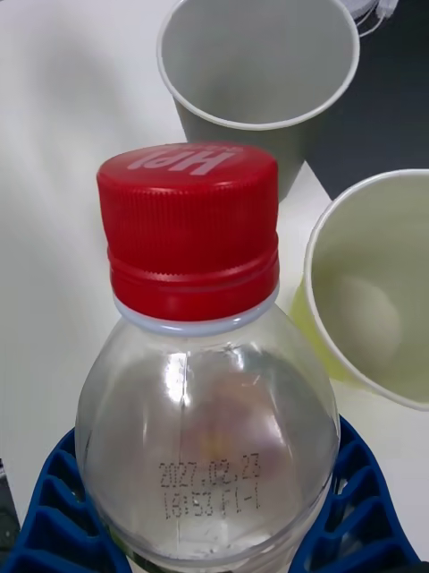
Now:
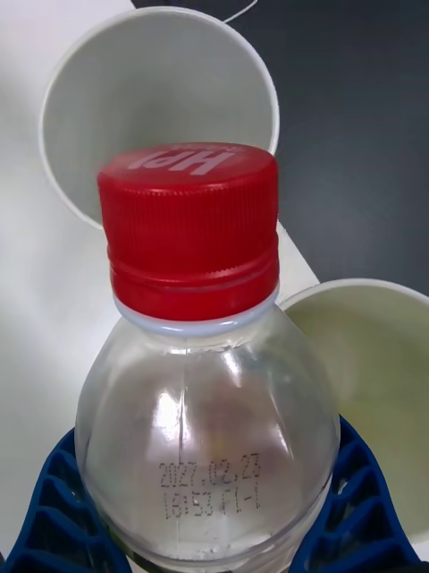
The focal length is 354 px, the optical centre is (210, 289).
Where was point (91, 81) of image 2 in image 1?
[200, 23]
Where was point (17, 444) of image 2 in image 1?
[47, 373]
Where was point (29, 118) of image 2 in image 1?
[112, 94]
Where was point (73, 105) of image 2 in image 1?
[183, 37]
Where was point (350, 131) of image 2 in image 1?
[391, 132]
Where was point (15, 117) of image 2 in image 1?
[99, 92]
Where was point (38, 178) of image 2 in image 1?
[111, 140]
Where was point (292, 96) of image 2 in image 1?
[341, 101]
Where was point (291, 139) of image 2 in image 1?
[340, 132]
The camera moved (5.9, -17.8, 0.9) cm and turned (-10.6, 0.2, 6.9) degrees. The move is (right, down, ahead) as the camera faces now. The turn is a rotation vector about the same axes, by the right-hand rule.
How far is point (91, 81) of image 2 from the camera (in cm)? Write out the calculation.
Match in image 1: (200, 23)
Lens distortion: too large to triangulate
Depth ~ 33.3 cm
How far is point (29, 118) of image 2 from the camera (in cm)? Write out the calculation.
Match in image 1: (112, 94)
Lens distortion: small
Without the rotation = (112, 94) rotated by (10.6, -0.2, -6.9) degrees = (68, 14)
Disparity in y = 14 - 118 = -104 px
Pixels from centre = 14 - 289 = -275 px
Depth = (focal length * move down - pixels from centre * move ahead) / disparity = (354 * (-17.8) - (-275) * 0.9) / (-104) = (-6301.2 - (-247.5)) / (-104) = -6053.7 / (-104) = 58.2 cm
